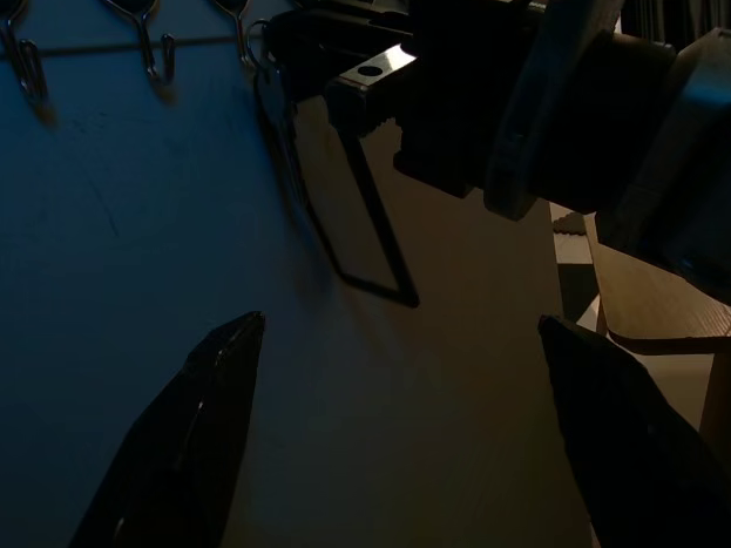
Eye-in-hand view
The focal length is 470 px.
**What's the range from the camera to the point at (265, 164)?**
approximately 184 mm

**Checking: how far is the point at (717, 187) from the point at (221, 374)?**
approximately 104 mm

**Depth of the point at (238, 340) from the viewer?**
approximately 92 mm

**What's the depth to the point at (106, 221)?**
approximately 137 mm

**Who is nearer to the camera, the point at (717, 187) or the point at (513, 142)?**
the point at (717, 187)

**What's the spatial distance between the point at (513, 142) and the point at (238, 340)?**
approximately 81 mm

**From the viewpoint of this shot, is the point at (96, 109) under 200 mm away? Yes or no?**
yes

